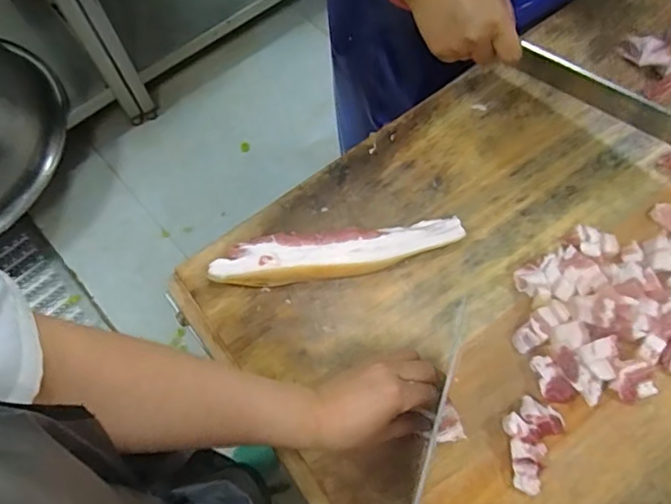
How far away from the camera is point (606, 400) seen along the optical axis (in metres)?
0.476

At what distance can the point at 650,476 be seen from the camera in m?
0.445

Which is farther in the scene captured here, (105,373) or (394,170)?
(394,170)

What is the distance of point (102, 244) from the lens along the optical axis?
148.8 cm

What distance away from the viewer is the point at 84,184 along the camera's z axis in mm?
1532

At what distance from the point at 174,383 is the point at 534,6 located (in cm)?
58.5

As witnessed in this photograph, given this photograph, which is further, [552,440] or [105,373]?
[552,440]

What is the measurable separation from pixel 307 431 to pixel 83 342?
6.87 inches

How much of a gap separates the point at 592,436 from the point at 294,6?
1628 millimetres

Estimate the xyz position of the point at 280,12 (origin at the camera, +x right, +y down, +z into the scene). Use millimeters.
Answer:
(-182, -785, 1735)

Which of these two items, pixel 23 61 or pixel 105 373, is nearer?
pixel 105 373

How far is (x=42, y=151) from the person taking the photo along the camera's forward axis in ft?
4.501

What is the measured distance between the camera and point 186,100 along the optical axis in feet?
5.350

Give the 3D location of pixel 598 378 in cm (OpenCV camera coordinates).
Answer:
(23.0, 11.1, 46.3)

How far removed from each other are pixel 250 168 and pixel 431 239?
3.596ft

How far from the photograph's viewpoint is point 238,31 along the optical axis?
1.700 meters

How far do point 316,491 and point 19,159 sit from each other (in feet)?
3.973

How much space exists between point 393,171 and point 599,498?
36.2cm

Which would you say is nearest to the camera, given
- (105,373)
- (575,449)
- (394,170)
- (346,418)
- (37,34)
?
(105,373)

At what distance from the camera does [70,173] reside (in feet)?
5.036

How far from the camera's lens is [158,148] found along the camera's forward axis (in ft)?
5.132

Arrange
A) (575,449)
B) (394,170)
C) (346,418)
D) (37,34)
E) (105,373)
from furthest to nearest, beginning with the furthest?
1. (37,34)
2. (394,170)
3. (575,449)
4. (346,418)
5. (105,373)

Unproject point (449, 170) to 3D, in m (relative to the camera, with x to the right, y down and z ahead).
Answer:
(0.125, -0.089, 0.582)
